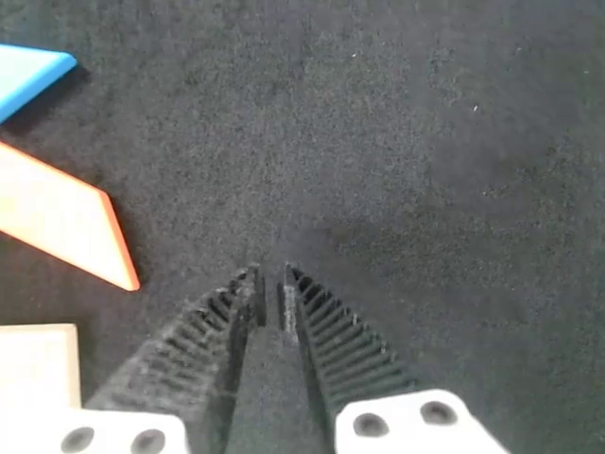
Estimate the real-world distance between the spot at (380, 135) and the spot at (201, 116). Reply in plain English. The distance separating the spot at (380, 135) and the spot at (201, 116) is roughly 6.5 centimetres.
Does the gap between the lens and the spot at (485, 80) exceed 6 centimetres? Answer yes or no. yes
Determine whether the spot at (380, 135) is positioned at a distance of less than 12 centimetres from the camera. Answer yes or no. no
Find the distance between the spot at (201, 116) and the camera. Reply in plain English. The camera is separated from the spot at (201, 116) by 15.3 centimetres.
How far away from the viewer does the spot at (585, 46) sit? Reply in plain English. Along the camera's viewing axis, the spot at (585, 46) is 16.0 centimetres out.
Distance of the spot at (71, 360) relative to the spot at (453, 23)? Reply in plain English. The straight-line distance between the spot at (453, 23) and the spot at (71, 360) is 18.2 centimetres.
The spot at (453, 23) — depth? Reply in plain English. The depth of the spot at (453, 23) is 15.7 centimetres.
